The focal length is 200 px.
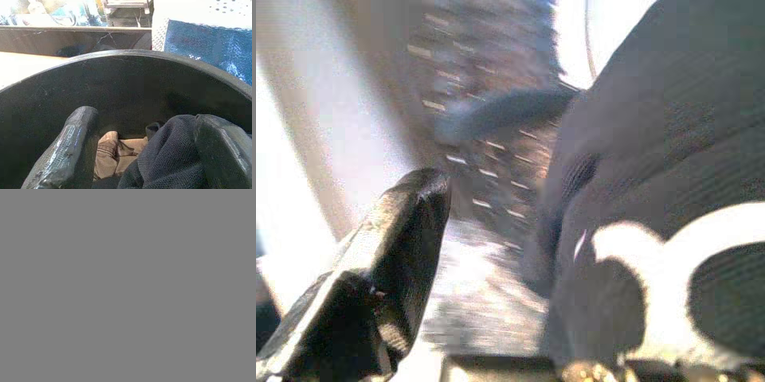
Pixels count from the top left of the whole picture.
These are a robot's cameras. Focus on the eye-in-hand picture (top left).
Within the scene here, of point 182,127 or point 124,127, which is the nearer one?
point 182,127

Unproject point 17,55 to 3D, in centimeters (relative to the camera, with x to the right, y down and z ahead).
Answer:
(-39.5, -14.2, 72.3)

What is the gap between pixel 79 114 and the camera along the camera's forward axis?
0.087 metres

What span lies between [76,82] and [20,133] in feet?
0.314

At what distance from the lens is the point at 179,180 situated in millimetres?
90

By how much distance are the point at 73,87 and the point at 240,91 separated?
0.181 m

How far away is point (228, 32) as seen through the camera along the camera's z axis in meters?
0.242

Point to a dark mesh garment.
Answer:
[168,181]

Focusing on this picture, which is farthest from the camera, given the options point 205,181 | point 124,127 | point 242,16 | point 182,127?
point 124,127

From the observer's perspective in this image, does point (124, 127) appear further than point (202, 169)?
Yes

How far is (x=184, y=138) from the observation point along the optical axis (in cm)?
10.4

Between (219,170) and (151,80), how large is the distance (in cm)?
14.8

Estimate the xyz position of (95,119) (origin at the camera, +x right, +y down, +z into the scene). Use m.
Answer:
(-0.014, 0.012, 0.090)

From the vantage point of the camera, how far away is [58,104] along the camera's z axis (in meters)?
0.252

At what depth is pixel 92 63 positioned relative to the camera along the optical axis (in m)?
0.227

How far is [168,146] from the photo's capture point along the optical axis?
106mm

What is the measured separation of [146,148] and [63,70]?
0.148 meters

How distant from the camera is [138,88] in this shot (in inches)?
9.11

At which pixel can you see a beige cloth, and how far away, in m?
(111,149), 0.270 m
